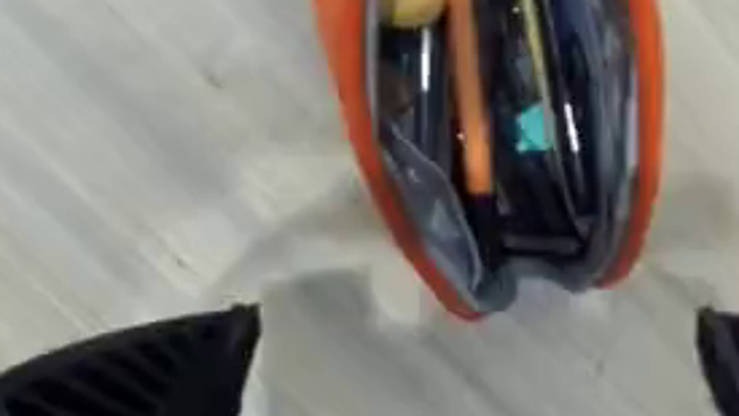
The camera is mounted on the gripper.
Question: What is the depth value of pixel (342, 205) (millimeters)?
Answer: It's about 416mm away.

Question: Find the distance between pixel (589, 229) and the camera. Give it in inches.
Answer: Pixel (589, 229) sits about 14.9in away.

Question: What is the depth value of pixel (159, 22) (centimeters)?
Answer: Somewhere near 41.0cm.

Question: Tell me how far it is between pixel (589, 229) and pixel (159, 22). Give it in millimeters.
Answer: 192mm or so.

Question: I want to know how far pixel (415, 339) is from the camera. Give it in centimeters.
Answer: The depth is 42.0cm.

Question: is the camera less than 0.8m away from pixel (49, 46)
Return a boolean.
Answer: True

